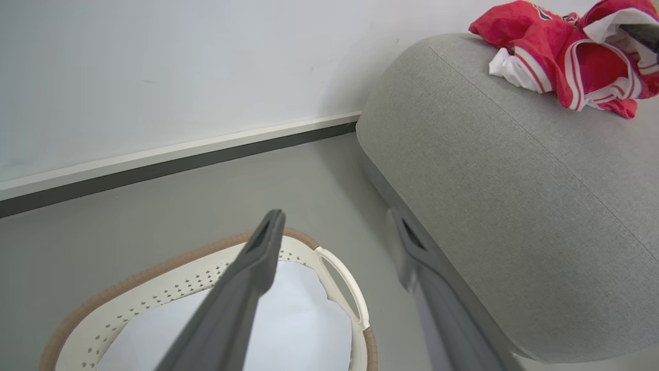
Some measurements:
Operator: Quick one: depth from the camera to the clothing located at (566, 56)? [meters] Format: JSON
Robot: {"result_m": 0.332}
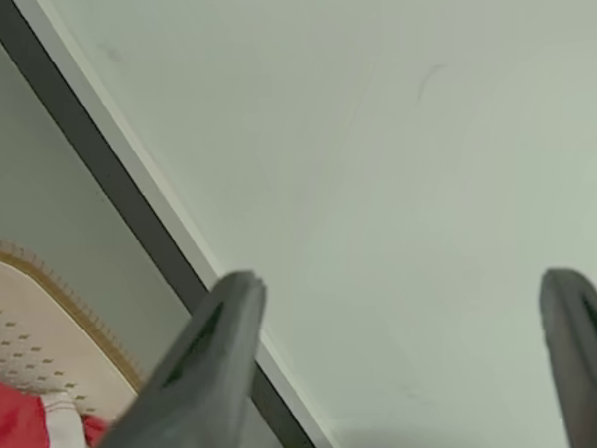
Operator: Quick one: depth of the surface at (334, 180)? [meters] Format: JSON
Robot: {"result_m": 0.684}
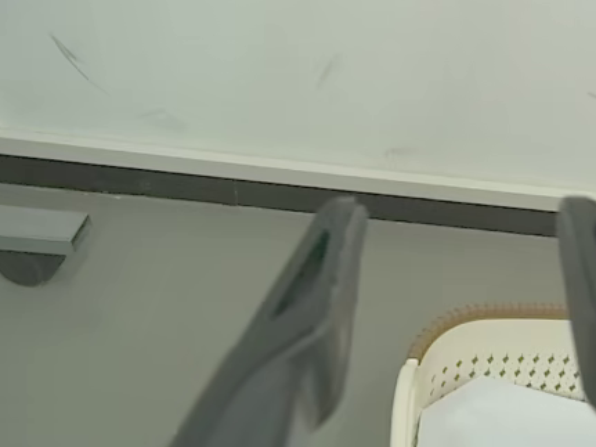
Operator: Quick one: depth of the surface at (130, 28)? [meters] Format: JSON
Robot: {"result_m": 0.720}
